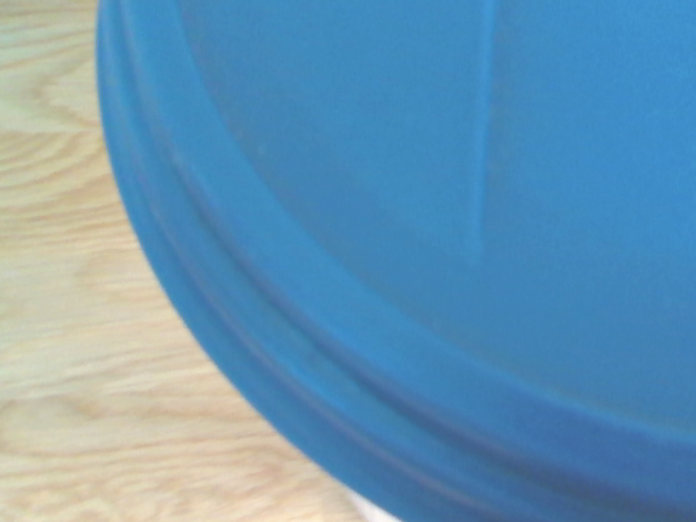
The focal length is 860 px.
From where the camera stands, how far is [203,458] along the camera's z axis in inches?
10.46

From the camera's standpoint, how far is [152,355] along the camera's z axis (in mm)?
279

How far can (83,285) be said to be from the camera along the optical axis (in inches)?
11.40

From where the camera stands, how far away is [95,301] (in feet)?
0.943

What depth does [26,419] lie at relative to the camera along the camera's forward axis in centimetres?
27.1

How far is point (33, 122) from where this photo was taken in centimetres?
31.7

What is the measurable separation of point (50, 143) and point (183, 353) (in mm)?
94

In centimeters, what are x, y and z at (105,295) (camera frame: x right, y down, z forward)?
(-7.9, 1.1, 28.8)

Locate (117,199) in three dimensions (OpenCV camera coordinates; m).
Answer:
(-0.079, -0.021, 0.304)

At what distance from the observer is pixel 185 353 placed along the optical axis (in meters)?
0.279

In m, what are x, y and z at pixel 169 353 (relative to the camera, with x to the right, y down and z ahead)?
(-0.056, 0.029, 0.279)

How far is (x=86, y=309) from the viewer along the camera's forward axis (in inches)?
11.25

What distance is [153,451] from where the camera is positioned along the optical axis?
0.267 metres

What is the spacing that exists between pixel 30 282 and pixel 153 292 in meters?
0.040
